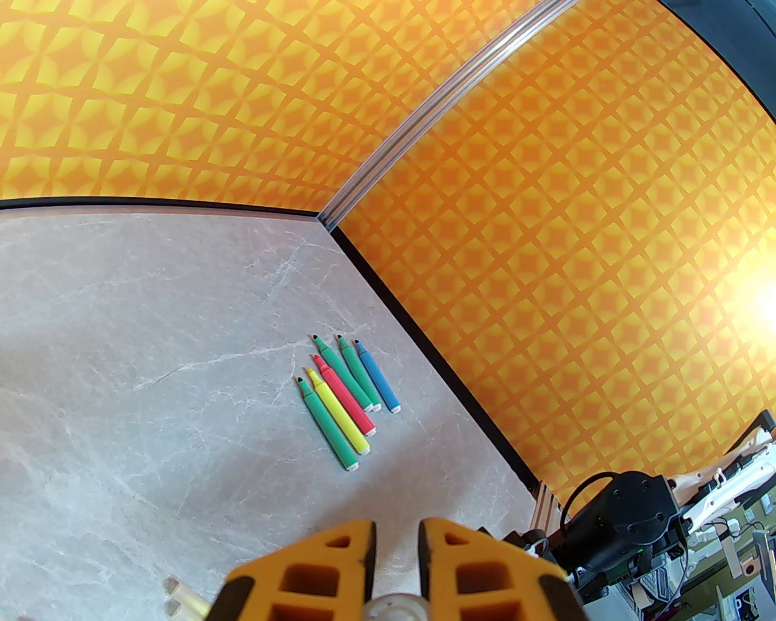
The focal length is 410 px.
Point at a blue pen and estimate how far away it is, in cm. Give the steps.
Position in the image: (370, 365)
Edges: (356, 340), (397, 412)
Apparent size = √((397 - 356)² + (412 - 340)²) = 83 px
True size ≈ 12.1 cm
Depth = focal length · true size / apparent size = 410 · 12.1 / 83 = 59.8 cm
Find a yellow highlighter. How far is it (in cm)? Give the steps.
Position in the image: (335, 408)
Edges: (307, 368), (366, 453)
Apparent size = √((366 - 307)² + (453 - 368)²) = 103 px
True size ≈ 12.3 cm
Depth = focal length · true size / apparent size = 410 · 12.3 / 103 = 49.0 cm
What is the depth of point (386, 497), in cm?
44.1
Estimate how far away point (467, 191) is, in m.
0.750
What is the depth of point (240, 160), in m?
0.553
